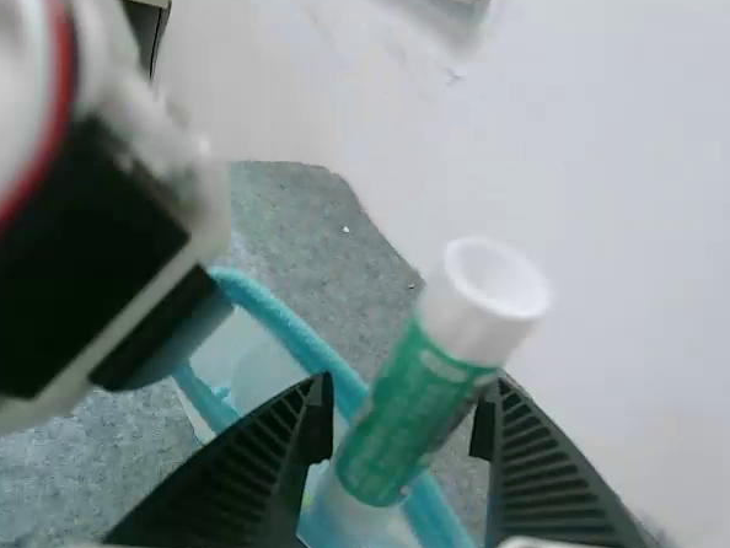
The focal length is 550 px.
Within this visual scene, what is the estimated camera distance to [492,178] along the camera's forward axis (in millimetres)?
494

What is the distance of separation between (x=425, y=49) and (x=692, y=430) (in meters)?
0.400

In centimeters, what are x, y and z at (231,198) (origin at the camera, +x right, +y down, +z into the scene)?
(-11.5, -6.5, 48.4)

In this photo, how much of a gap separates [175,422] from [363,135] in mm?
399

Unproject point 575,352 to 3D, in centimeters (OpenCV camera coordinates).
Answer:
(17.3, 6.4, 45.1)

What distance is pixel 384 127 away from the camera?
23.36 inches

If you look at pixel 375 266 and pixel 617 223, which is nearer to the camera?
pixel 617 223

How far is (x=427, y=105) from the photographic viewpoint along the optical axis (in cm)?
54.4

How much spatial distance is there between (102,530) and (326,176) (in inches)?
15.41

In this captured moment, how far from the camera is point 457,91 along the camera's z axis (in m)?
0.513

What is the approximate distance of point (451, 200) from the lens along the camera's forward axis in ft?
1.748

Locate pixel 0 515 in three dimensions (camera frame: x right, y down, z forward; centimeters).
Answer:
(-16.6, 11.0, 25.4)

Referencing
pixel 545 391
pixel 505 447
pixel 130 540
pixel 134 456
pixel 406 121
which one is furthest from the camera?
pixel 406 121

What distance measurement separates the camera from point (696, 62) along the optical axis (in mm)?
360

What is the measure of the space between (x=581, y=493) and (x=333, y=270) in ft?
1.265

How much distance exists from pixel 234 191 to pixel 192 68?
0.550 metres

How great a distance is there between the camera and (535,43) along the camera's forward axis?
44.8cm

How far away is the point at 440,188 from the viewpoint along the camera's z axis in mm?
542

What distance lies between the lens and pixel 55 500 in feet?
0.876

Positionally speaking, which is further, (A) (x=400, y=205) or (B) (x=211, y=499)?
(A) (x=400, y=205)

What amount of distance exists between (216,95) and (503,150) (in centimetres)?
55.9

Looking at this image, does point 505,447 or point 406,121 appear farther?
point 406,121

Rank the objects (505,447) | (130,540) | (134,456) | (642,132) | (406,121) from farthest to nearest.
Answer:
(406,121) → (642,132) → (134,456) → (505,447) → (130,540)
